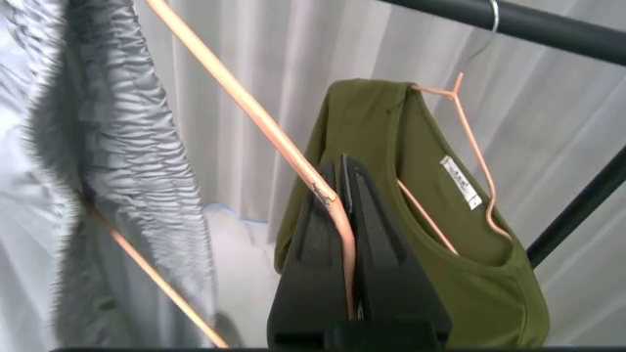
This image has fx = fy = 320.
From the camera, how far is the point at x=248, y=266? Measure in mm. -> around 1322 millimetres
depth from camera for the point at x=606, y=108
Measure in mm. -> around 807 millimetres
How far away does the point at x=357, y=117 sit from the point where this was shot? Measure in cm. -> around 45.5 centimetres
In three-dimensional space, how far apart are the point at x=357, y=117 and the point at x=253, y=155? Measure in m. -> around 0.884 metres
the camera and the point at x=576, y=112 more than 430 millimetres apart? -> yes
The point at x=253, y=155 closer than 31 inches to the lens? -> no
